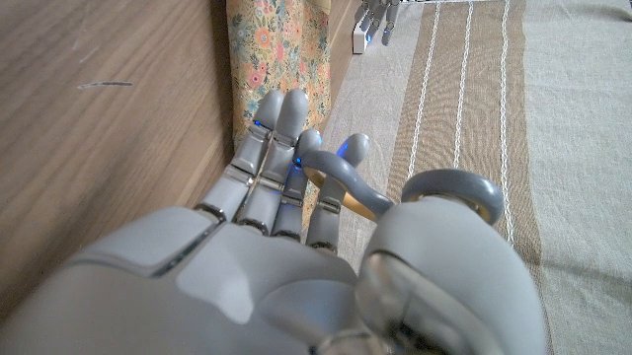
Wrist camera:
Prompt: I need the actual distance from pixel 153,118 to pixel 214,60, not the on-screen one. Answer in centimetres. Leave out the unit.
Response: 10.3

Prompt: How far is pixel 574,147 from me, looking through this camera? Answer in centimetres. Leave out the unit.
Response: 54.1

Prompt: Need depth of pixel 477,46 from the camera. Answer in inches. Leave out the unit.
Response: 28.7

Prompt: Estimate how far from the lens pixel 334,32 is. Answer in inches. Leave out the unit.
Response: 24.6

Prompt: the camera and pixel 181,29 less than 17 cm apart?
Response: Nope.

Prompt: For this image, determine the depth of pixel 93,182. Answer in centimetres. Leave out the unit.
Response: 18.4

